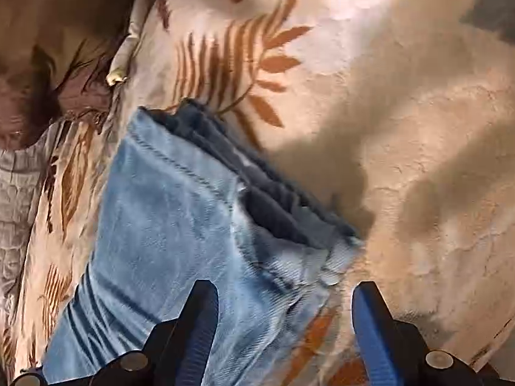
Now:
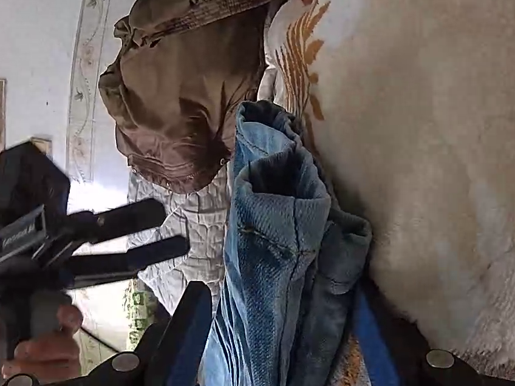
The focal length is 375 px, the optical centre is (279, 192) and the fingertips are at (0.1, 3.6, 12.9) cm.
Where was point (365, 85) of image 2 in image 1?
[350, 115]
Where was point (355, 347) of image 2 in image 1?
[324, 319]
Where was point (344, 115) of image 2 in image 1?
[315, 130]
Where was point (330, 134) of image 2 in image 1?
[287, 141]
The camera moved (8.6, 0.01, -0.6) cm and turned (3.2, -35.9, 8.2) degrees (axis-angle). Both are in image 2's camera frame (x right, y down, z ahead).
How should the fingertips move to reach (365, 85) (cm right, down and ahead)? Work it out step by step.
Same point in image 1: (350, 115)
Lens distortion: small
Corrected for the turn = (350, 115) rotated by (-3.2, 35.9, -8.2) degrees = (652, 76)
Parallax in x = 652 − 365 = 287 px
Pixels from centre = 652 − 279 = 373 px
Depth = (focal length × move right − pixels from centre × move ahead) / parallax = (375 × 8.6 − 373 × (-0.6)) / 287 = (3225 − (-223.8)) / 287 = 3448.8 / 287 = 12.0 cm
Right of the camera ≈ 2.9 cm
Down from the camera ≈ -3.6 cm
Offset = (right, down, depth) − fingertips = (2.9, -3.6, 12.0) − (0.1, 3.6, 12.9) = (2.8, -7.2, -0.9) cm
Is that point where the fingertips would close? no
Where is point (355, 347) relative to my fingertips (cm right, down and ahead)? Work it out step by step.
Same point in image 1: (324, 319)
Lens distortion: large, but it mostly cancels out here
Corrected for the turn = (324, 319) rotated by (-3.2, 35.9, -8.2) degrees = (663, 365)
Parallax in x = 663 − 355 = 308 px
Pixels from centre = 663 − 279 = 384 px
Depth = (focal length × move right − pixels from centre × move ahead) / parallax = (375 × 8.6 − 384 × (-0.6)) / 308 = (3225 − (-230.4)) / 308 = 3455.4 / 308 = 11.2 cm
Right of the camera ≈ 2.4 cm
Down from the camera ≈ 5.0 cm
Offset = (right, down, depth) − fingertips = (2.4, 5.0, 11.2) − (0.1, 3.6, 12.9) = (2.3, 1.4, -1.7) cm
Is that point where the fingertips would close? maybe
